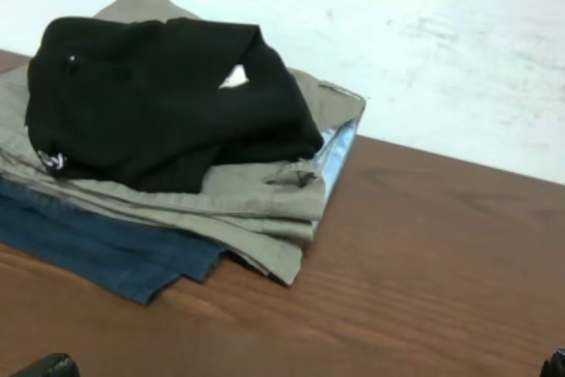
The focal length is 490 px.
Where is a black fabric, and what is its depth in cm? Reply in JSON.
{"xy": [138, 121], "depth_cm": 33.3}
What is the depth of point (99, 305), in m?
0.303
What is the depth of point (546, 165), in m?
0.605
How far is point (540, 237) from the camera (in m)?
0.500
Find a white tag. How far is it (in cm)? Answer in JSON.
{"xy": [235, 80], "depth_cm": 41.4}
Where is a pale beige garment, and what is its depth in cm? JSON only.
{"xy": [254, 210], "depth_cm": 33.6}
